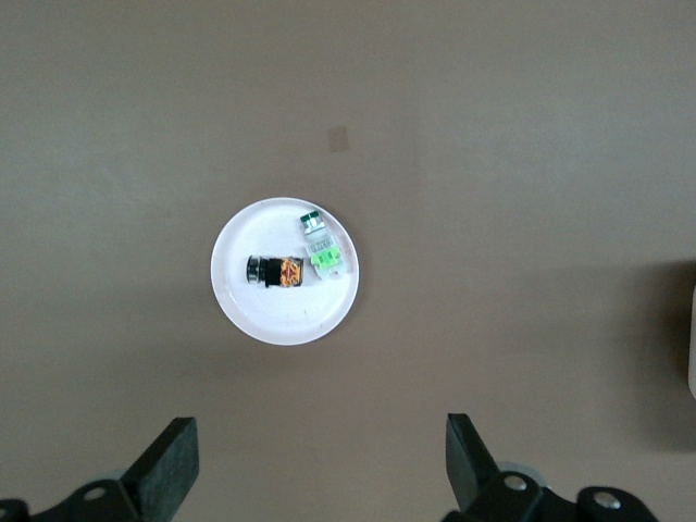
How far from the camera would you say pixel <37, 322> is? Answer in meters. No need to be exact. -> 0.56 m
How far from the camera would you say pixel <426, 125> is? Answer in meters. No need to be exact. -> 0.51 m
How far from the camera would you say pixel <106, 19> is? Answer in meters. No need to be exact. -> 0.51 m
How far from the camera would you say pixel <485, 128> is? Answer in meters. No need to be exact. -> 0.51 m
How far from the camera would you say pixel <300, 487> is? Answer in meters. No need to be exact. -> 0.57 m
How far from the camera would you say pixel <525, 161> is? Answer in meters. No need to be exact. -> 0.51 m
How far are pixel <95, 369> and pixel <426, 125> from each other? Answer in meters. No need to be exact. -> 0.54 m
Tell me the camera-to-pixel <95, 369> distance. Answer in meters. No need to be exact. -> 0.56 m
